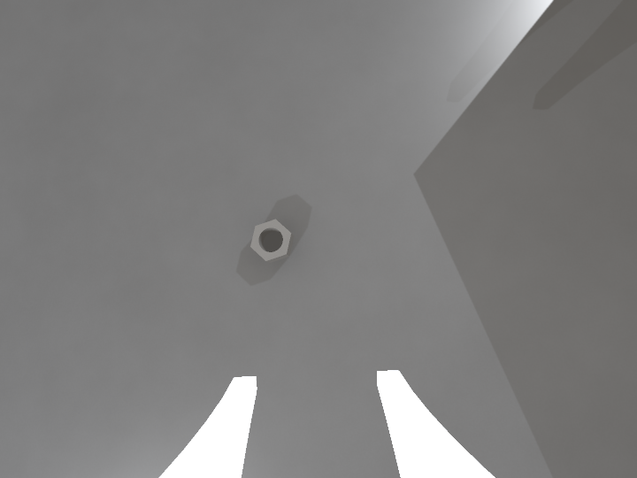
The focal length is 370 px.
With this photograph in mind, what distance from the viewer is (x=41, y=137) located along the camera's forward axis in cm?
22.4

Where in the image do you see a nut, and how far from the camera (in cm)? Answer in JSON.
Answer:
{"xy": [261, 235], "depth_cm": 19.6}

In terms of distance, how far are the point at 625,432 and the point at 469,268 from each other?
0.328 feet

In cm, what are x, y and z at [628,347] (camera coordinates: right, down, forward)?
(14.8, 5.2, 17.8)

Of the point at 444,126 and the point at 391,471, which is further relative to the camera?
the point at 444,126

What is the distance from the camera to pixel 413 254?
19.4 cm

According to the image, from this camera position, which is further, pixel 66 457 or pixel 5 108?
pixel 5 108

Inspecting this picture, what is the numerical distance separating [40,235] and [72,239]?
2.0 centimetres

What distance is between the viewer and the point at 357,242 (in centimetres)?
19.8

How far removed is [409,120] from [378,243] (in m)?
0.07

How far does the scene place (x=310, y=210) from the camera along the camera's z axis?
0.665 feet

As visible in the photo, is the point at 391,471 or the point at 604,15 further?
the point at 604,15

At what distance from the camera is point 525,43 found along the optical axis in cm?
20.7

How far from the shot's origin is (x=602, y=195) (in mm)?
191

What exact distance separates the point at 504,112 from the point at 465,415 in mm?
157

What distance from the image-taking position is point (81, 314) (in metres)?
0.20

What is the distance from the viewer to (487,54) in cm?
20.8

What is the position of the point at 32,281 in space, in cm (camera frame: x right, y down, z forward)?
(-16.1, 2.4, 21.0)
